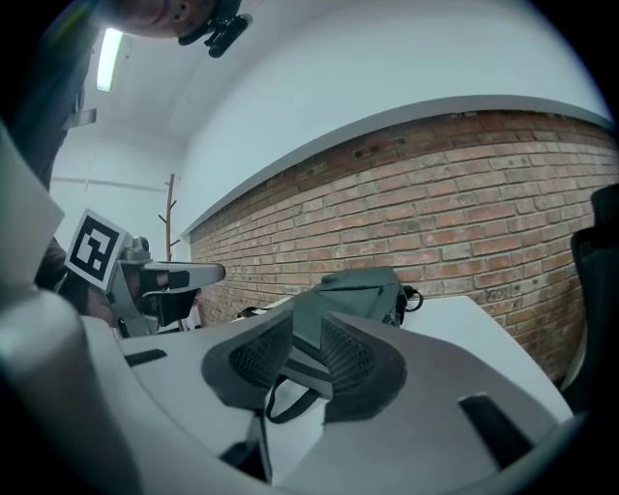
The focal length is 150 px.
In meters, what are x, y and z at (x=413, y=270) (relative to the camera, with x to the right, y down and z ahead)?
(0.396, 0.105, 0.474)

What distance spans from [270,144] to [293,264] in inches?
25.57

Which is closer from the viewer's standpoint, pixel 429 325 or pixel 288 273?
pixel 429 325

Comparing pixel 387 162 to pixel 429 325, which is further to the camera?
pixel 387 162

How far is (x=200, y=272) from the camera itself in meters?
0.156

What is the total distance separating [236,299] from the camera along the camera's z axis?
1.104 meters

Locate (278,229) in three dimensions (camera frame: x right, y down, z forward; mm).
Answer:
(-169, -72, 831)

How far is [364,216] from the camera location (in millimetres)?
578

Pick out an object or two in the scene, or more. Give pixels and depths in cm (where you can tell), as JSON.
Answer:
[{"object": "backpack", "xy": [364, 285], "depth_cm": 39.9}, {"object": "wooden coat rack", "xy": [167, 219]}]

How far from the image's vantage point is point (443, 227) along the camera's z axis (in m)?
0.417

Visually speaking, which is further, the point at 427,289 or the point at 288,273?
the point at 288,273

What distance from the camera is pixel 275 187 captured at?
84.7 centimetres

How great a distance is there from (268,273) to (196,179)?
1369 millimetres

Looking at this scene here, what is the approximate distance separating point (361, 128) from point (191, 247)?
2.360m

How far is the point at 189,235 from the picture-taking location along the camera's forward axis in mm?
1821

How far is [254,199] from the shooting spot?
95.0 cm

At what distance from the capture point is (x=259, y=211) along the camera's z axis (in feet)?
3.023

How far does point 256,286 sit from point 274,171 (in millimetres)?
734
